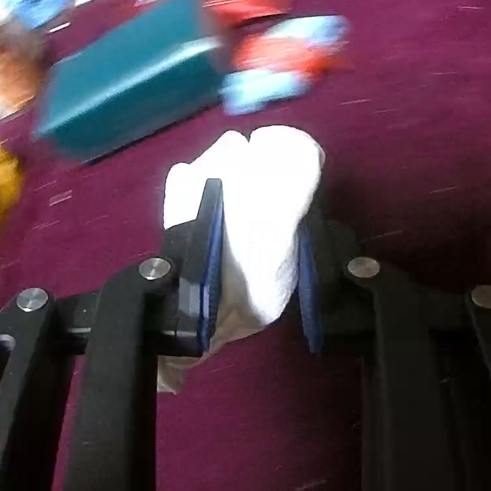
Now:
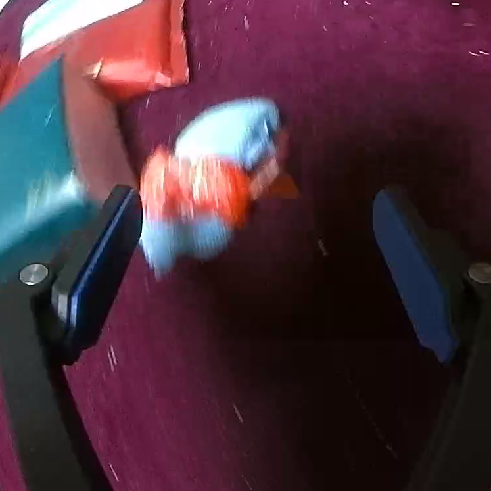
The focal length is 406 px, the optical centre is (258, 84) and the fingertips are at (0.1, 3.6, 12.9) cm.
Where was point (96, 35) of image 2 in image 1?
out of view
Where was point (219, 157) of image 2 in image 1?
[302, 39]
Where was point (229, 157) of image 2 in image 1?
[312, 41]
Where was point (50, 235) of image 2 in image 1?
[172, 78]
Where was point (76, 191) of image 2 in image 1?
[197, 51]
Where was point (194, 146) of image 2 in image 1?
[286, 33]
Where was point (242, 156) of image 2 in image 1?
[320, 41]
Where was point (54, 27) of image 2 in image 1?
out of view
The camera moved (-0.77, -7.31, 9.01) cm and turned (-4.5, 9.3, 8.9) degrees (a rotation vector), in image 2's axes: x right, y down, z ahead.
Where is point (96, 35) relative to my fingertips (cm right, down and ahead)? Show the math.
Same point in image 1: out of view, so can't triangulate
Estimated depth ~ 24.7 cm
Right of the camera ~ -10.5 cm
Down from the camera ~ -3.1 cm
From the fingertips = (right, down, depth) - fingertips = (-10.5, -3.1, 24.7) - (0.1, 3.6, 12.9) = (-10.6, -6.7, 11.8) cm
Would the fingertips close on that exact spot? no
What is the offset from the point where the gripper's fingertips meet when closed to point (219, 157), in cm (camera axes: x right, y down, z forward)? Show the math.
Same point in image 1: (302, 39)
Lens distortion: small
Corrected for the turn = (302, 39) rotated by (4.5, -9.3, -8.9) degrees = (226, 5)
Disparity in y = 5 - 157 = -152 px
Pixels from centre = 5 - 84 = -79 px
Depth = (focal length * move down - pixels from centre * move ahead) / disparity = (406 * (-7.31) - (-79) * 9.01) / (-152) = (-2967.86 - (-711.79)) / (-152) = -2256.07 / (-152) = 14.8 cm
Right of the camera = (x - centre x) * depth / focal length = (219 - 258) * 14.8 / 406 = -1.4 cm
Down from the camera = (y - centre y) * depth / focal length = (157 - 84) * 14.8 / 406 = 2.7 cm
From the fingertips = (right, down, depth) - fingertips = (-1.4, 2.7, 14.8) - (0.1, 3.6, 12.9) = (-1.5, -0.9, 1.9) cm
Would the fingertips close on that exact spot? no
